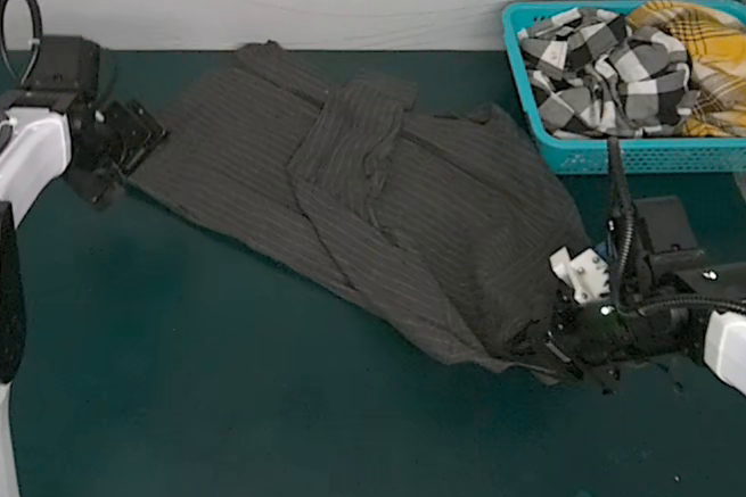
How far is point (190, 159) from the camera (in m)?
1.11
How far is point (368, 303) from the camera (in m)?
0.96
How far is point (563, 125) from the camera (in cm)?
108.8
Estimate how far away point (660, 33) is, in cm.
108.5
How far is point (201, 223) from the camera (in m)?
1.05
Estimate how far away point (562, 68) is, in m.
1.14
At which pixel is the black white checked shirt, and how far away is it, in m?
(595, 73), 1.119 m
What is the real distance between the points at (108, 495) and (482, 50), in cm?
79.3
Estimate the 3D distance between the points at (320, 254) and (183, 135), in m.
0.27
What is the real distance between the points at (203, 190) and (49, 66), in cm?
31.0
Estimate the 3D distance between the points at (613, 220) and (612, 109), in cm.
39.9
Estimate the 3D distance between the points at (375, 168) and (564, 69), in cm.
30.3
